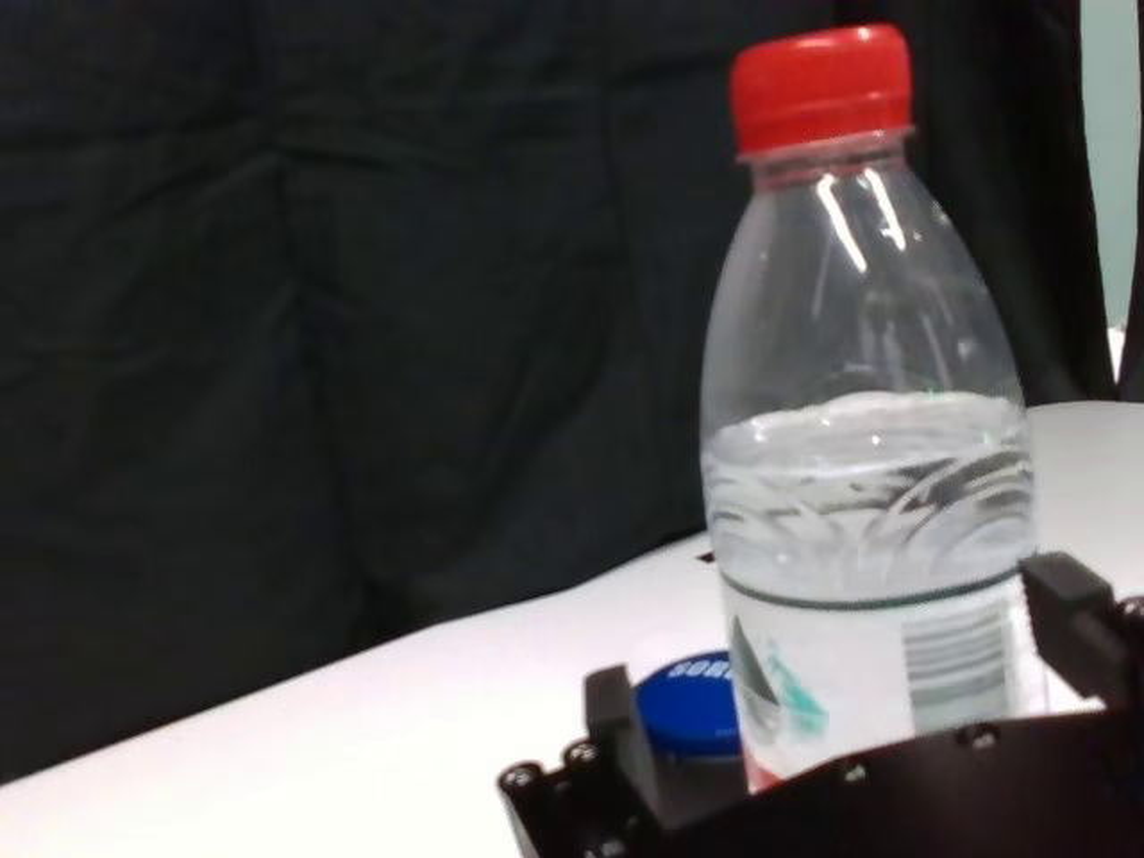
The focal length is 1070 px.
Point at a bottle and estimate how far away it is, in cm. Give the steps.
Location: (867, 472)
Edges: (703, 423), (1014, 375)
Apparent span = √((1014 - 703)² + (423 - 375)²) = 315 px
Real span ≈ 5.8 cm
Distance from the camera = focal length · real span / apparent span = 1070 · 5.8 / 315 = 19.7 cm
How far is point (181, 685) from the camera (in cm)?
51.4
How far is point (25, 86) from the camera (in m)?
0.427
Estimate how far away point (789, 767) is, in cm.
21.2
